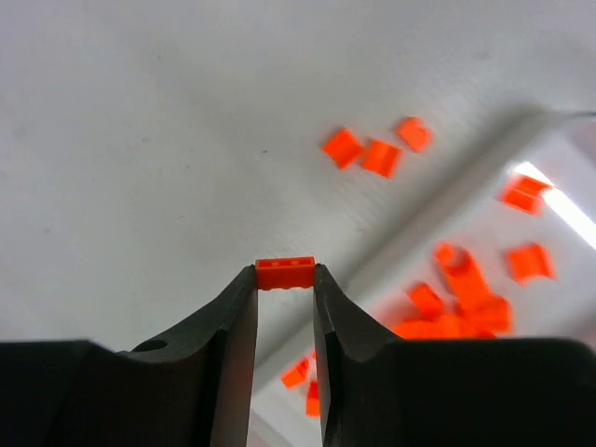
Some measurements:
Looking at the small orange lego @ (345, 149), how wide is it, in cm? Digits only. 1.6
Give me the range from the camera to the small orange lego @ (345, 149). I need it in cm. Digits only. 18.6
